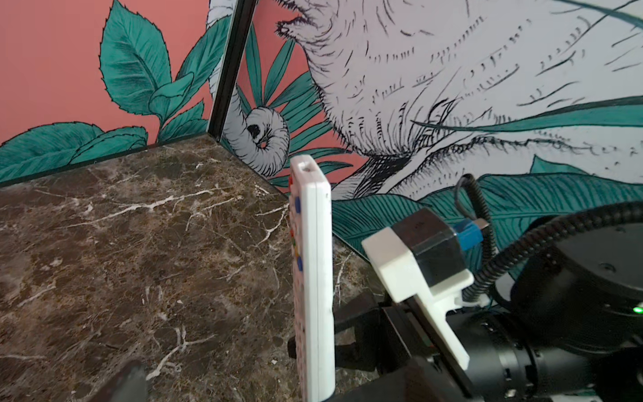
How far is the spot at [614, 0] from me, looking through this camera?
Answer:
Close to 18.6 inches.
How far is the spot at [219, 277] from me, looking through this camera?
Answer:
Close to 18.8 inches.
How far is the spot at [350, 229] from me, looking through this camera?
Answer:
Close to 30.2 inches.
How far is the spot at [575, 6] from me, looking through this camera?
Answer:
Close to 19.2 inches.
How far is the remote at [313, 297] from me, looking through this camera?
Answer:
Close to 6.3 inches.
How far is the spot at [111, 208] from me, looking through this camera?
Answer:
Close to 18.5 inches.
